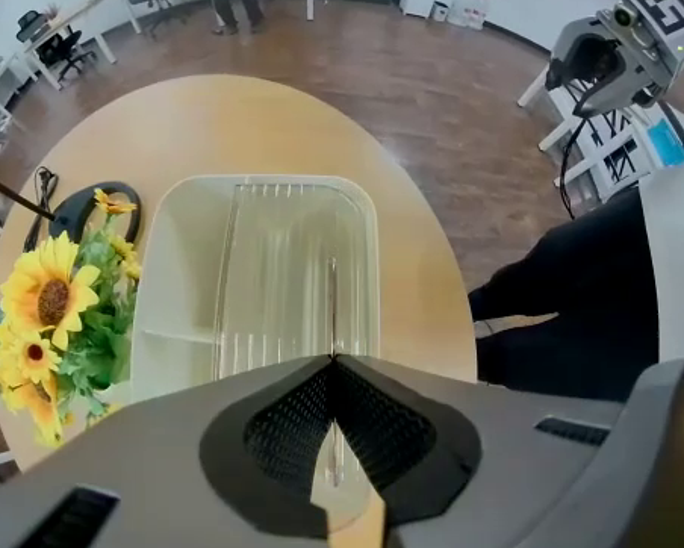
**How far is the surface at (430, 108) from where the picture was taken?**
About 1243 millimeters.

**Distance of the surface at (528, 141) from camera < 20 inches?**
nope

